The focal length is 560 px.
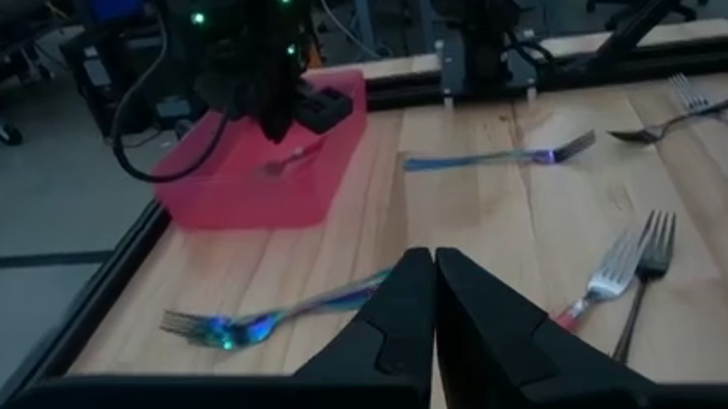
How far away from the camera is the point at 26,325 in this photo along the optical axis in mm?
1924

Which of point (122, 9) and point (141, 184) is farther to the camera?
point (122, 9)

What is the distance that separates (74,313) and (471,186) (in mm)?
388

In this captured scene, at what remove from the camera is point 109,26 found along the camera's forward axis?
2902 mm

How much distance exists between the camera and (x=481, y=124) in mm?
666

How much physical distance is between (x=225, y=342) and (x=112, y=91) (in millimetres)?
2824

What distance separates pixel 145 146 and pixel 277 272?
2635mm

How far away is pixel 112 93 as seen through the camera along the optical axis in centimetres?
293.3

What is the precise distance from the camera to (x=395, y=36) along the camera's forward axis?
3168 millimetres

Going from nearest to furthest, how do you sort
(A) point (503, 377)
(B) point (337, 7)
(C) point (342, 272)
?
1. (A) point (503, 377)
2. (C) point (342, 272)
3. (B) point (337, 7)

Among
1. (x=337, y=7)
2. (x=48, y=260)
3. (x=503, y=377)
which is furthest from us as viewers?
(x=337, y=7)

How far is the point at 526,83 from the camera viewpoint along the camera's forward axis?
69.0 cm

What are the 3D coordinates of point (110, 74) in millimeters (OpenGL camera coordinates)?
(-1276, 656, -2842)

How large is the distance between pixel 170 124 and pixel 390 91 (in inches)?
97.37

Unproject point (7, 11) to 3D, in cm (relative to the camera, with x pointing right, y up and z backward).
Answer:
(-209.4, 113.9, -331.5)

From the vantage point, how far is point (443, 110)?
0.71m

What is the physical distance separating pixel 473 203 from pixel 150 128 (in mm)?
2819

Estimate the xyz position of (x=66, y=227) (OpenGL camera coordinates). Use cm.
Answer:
(-125.3, -9.6, -240.6)

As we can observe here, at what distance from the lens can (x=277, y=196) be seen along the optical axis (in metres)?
0.55

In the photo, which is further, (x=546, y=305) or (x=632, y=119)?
(x=632, y=119)

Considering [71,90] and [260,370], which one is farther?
[71,90]

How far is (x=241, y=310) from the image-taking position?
0.49m

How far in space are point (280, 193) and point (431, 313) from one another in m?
0.48
